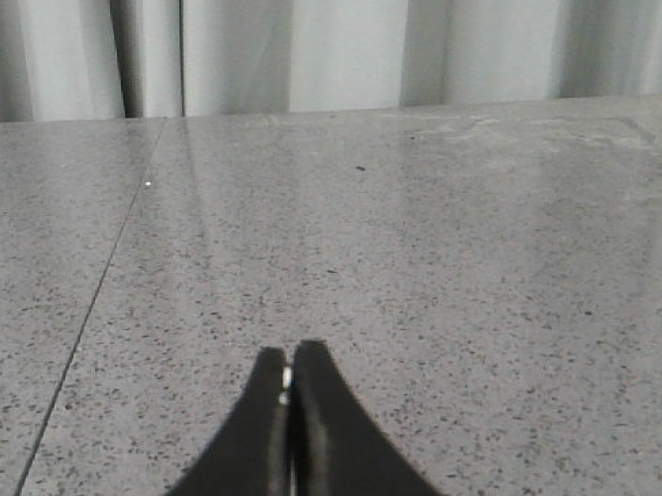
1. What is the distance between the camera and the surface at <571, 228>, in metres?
Its depth is about 0.415 metres.
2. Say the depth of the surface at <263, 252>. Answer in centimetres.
Looks like 38.3 centimetres.
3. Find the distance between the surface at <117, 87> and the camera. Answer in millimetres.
Its depth is about 657 millimetres.
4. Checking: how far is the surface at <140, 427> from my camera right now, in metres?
Depth: 0.250 metres.
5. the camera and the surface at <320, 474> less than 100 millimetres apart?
yes
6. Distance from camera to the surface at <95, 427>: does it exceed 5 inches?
yes
